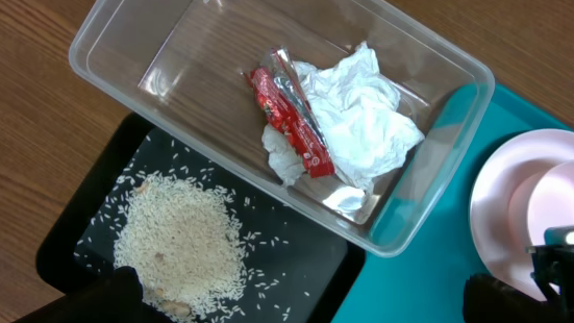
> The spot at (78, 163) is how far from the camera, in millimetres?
About 368mm
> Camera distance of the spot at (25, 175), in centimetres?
About 37cm
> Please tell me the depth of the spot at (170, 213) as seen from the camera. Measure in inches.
About 14in
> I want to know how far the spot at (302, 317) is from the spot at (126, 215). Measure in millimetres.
About 214mm
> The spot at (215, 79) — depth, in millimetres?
About 377mm
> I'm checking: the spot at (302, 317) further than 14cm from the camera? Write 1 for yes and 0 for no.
1
